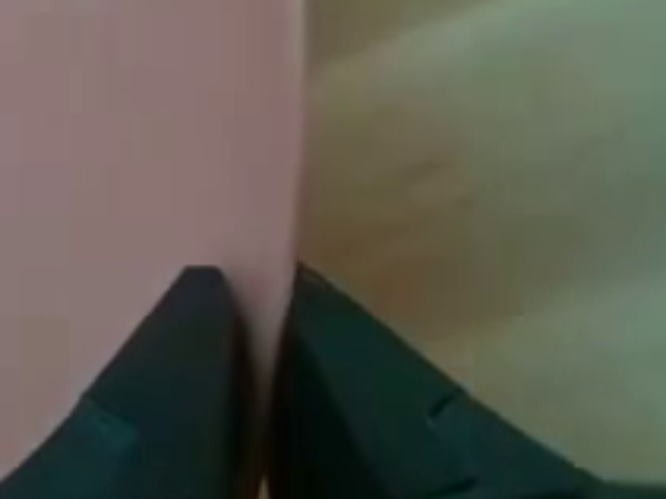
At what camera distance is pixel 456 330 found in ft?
0.493

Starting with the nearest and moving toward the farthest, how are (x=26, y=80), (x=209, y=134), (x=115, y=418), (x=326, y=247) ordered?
(x=115, y=418) < (x=209, y=134) < (x=26, y=80) < (x=326, y=247)

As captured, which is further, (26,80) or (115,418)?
(26,80)

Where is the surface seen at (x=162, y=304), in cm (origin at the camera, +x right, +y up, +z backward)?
(-1.6, -0.5, -9.3)

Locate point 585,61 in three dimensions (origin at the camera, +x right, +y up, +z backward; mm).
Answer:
(33, 26, -145)

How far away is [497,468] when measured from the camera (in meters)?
0.068

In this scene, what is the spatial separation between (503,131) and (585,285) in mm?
24

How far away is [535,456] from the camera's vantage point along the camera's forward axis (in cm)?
7.1

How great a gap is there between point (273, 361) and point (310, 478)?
11 millimetres

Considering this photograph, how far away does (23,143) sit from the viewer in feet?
0.457

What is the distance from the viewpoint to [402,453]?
0.228 ft

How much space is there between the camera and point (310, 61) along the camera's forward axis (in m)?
0.163

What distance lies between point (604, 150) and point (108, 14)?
0.222 ft

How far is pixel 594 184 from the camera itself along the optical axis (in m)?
0.144

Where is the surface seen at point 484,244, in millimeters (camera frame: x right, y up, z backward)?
(20, 1, -149)

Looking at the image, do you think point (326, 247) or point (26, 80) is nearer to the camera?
point (26, 80)

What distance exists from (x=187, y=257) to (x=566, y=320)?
0.177ft

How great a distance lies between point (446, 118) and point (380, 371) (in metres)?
0.078

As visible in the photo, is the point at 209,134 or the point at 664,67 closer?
the point at 209,134

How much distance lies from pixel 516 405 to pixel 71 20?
7.9 centimetres

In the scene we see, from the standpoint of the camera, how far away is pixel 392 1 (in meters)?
0.158

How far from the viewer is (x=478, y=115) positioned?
0.151m

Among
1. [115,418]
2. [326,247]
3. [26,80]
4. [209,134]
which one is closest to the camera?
[115,418]
